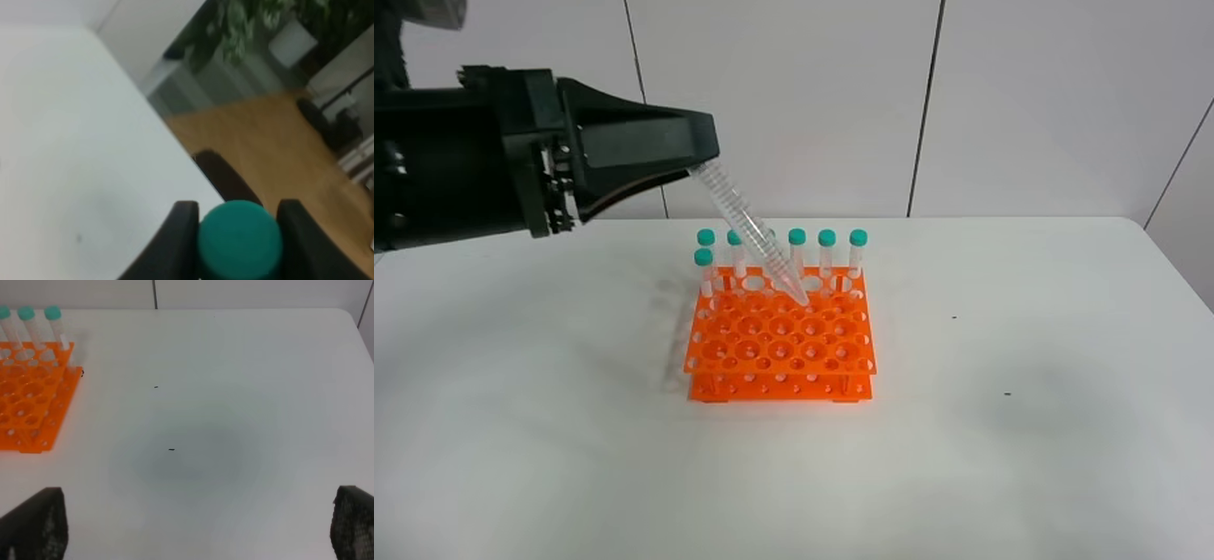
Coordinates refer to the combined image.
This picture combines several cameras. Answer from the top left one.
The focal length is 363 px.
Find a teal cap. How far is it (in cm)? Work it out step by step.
Location: (241, 245)
Edges: (198, 248), (283, 248)
Span in pixels = 283 - 198 = 85 px
Physical span ≈ 2.0 cm
Depth = focal length * physical span / span in pixels = 363 * 2.0 / 85 = 8.5 cm
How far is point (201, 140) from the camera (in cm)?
113.0
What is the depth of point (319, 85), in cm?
202.4
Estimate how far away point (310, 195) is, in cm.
132.1
